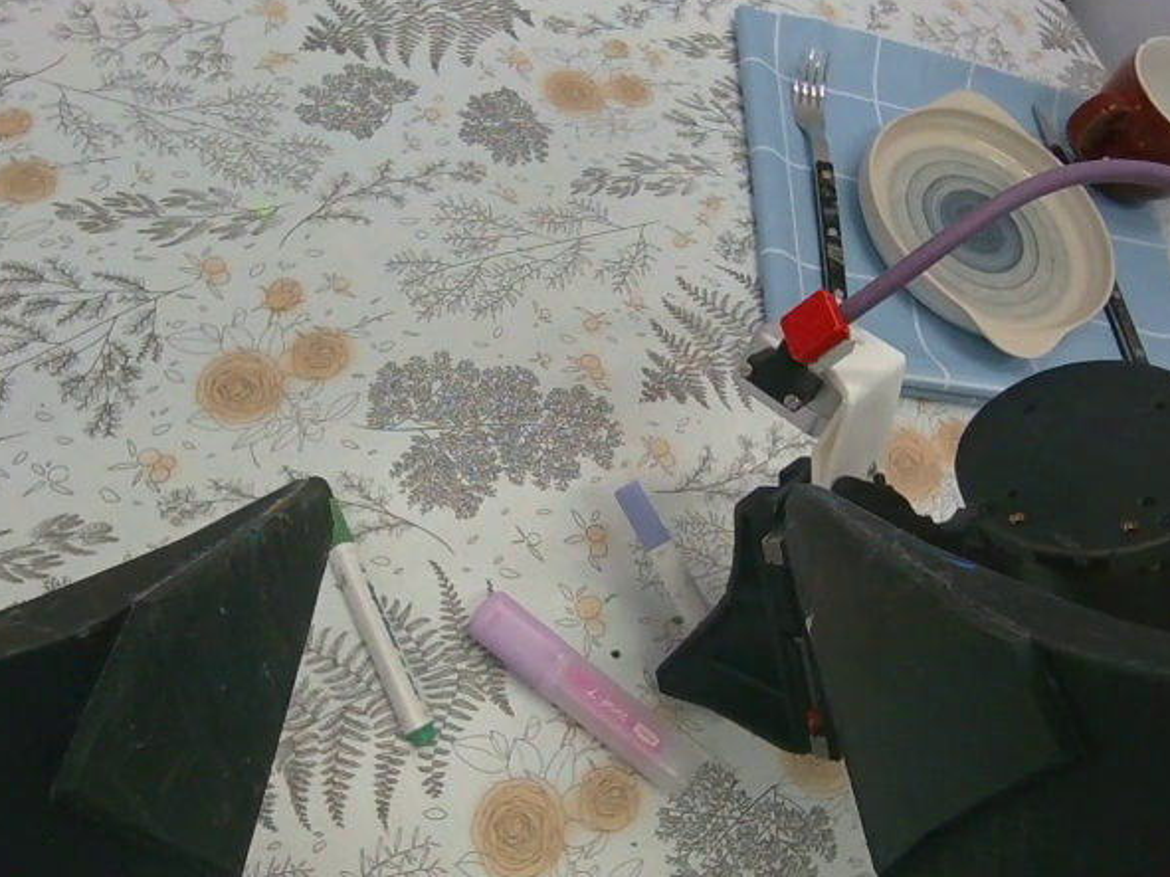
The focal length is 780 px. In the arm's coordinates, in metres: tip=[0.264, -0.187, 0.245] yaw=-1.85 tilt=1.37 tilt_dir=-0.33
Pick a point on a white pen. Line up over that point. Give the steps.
White pen: at (414, 717)
Where the gripper would land: (426, 677)
Error right in the picture ≈ -0.005 m
Error up in the picture ≈ -0.018 m
Picture right, in the arm's axes = (cos(yaw), sin(yaw)) = (cos(-1.85), sin(-1.85)) = (-0.276, -0.961)
Picture up, in the arm's axes = (-sin(yaw), cos(yaw)) = (0.961, -0.276)
Move = error right × picture right + error up × picture up = -0.005 × (-0.276, -0.961) + (-0.018) × (0.961, -0.276) = (-0.016, 0.010) m
Goal = tip + move = (0.264, -0.187) + (-0.016, 0.010) = (0.248, -0.177) m
Distance to move = √((-0.016)² + 0.010²) = 0.019 m
Lined up before the move (within 0.02 m)? 0.019 < 0.02, so yes
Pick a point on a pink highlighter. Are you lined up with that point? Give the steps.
Pink highlighter: at (515, 638)
Where the gripper would land: (426, 677)
Error right in the picture ≈ 0.034 m
Error up in the picture ≈ 0.015 m
Picture right, in the arm's axes = (cos(yaw), sin(yaw)) = (cos(-1.85), sin(-1.85)) = (-0.276, -0.961)
Picture up, in the arm's axes = (-sin(yaw), cos(yaw)) = (0.961, -0.276)
Move = error right × picture right + error up × picture up = 0.034 × (-0.276, -0.961) + 0.015 × (0.961, -0.276) = (0.005, -0.037) m
Goal = tip + move = (0.264, -0.187) + (0.005, -0.037) = (0.269, -0.224) m
Distance to move = √(0.005² + (-0.037)²) = 0.037 m
Lined up (within 0.02 m)? 0.037 ≥ 0.02, so no
